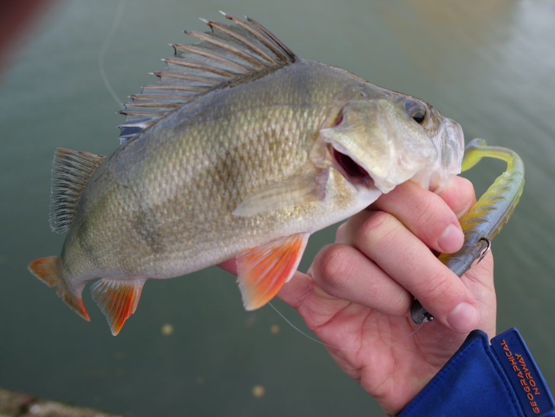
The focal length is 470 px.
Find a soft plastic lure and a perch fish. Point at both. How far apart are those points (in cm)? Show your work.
Soft plastic lure: pixel (482, 212), depth ≈ 24.0 cm
Perch fish: pixel (235, 170), depth ≈ 20.0 cm
Offset across the image ≈ 12.5 cm
Depth offset = 24.0 - 20.0 = 4.0 cm
Straight-line distance = √(offset across the image² + depth offset²) = √(12.5² + 4.0²) = 13.1 cm
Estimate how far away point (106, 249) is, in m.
0.219
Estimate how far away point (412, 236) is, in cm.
21.6
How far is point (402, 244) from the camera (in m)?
0.213
